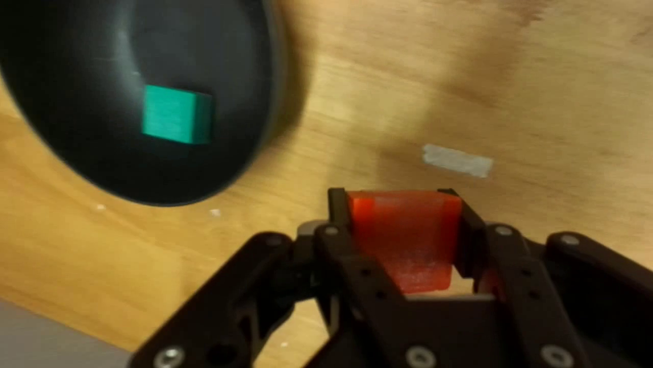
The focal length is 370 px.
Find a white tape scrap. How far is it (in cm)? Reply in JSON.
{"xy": [450, 159], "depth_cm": 23.6}
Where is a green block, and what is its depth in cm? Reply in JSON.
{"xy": [177, 109], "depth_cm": 24.5}
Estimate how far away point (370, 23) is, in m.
0.219
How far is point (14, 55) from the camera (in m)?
0.222
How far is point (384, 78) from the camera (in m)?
0.229
